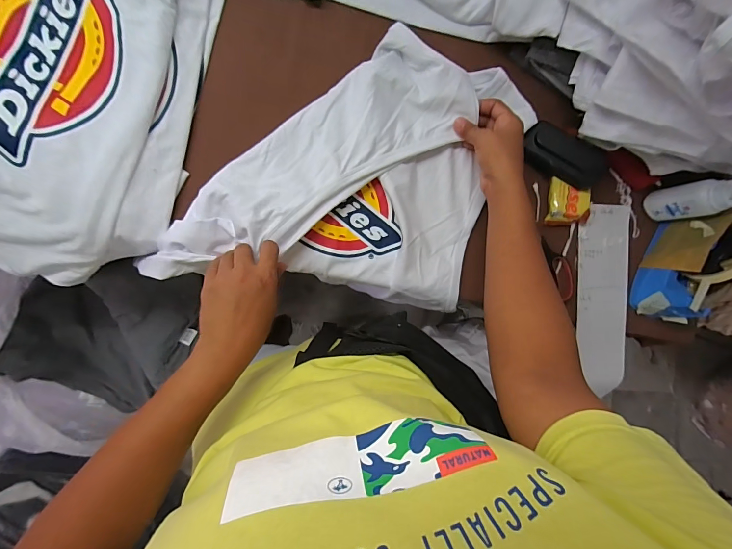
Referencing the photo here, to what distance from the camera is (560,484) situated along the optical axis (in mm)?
182

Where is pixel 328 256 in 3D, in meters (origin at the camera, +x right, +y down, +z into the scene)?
(-0.048, -0.023, 0.445)

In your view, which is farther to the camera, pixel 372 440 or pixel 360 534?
pixel 372 440

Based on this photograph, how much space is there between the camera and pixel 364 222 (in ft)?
1.485

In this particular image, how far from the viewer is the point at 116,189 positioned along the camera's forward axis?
0.381 metres

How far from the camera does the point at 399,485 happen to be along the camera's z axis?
0.637 ft

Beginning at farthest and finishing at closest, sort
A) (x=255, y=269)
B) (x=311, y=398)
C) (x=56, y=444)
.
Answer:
1. (x=56, y=444)
2. (x=255, y=269)
3. (x=311, y=398)

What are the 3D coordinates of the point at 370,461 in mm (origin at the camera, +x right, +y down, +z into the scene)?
(3, 113, 208)

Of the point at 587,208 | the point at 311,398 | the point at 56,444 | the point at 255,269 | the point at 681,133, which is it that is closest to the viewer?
the point at 311,398

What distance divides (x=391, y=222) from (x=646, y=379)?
64.02 inches

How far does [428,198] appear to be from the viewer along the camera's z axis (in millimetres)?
465

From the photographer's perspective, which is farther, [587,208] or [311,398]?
[587,208]

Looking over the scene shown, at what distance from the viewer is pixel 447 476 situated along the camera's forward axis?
7.63 inches

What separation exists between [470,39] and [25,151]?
0.533m

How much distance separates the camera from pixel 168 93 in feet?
1.302

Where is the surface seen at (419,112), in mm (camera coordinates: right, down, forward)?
(68, -207, 442)

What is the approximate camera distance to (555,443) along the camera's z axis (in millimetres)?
252

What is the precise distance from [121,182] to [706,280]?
734mm

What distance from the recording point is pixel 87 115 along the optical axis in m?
0.367

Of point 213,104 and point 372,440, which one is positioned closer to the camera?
point 372,440

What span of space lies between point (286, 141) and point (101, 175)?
201mm

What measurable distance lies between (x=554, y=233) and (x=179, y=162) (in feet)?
1.652

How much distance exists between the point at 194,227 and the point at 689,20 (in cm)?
52.9
